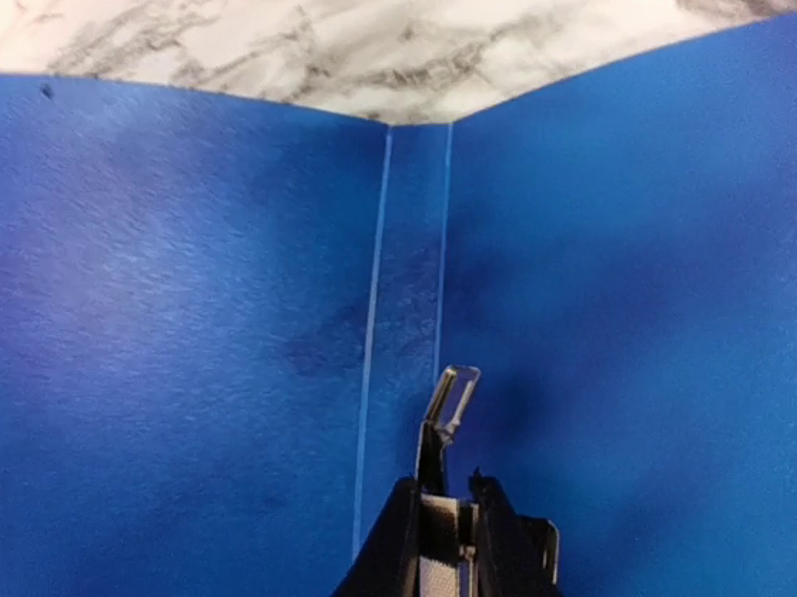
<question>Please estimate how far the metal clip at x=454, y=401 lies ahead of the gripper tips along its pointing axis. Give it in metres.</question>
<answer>0.026 m</answer>
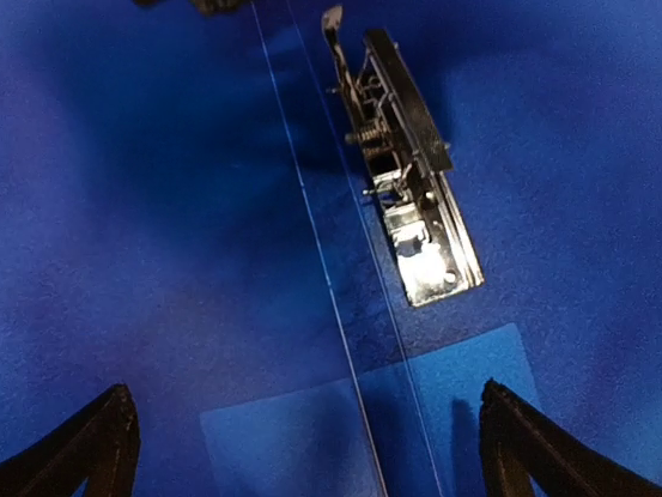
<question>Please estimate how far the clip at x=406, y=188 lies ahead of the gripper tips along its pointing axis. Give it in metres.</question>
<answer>0.079 m</answer>
